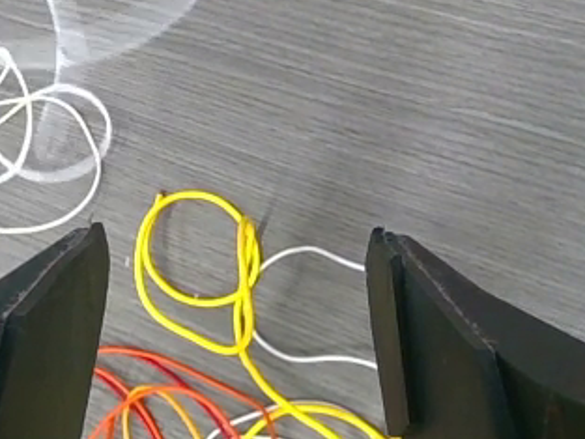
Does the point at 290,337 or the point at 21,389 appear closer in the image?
the point at 21,389

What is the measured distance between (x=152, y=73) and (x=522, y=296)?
0.582ft

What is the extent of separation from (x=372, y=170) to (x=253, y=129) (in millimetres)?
53

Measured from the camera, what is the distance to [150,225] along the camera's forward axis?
0.303 metres

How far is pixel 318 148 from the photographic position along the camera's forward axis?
0.977ft

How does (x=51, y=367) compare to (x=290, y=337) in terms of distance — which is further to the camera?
(x=290, y=337)

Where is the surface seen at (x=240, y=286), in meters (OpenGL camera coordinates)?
(-0.021, -0.027, -0.300)

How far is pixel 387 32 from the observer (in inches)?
11.62

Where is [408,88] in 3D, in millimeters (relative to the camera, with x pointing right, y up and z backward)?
(46, 52, -291)

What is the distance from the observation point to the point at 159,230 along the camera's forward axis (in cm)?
31.0

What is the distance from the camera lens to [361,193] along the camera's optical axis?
11.52 inches

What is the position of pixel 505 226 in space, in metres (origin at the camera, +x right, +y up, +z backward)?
(0.080, -0.002, -0.280)

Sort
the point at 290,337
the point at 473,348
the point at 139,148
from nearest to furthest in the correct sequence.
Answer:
the point at 473,348 < the point at 290,337 < the point at 139,148

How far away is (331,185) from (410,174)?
0.102 feet

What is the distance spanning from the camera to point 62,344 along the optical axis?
0.115 meters

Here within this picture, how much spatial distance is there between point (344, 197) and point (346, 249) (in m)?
0.021

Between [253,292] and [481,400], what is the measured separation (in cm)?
21.5

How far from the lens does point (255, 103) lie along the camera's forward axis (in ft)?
1.001

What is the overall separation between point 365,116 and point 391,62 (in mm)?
24

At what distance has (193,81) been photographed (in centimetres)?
31.2

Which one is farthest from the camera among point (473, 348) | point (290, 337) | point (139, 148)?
point (139, 148)

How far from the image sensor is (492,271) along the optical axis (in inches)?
11.01
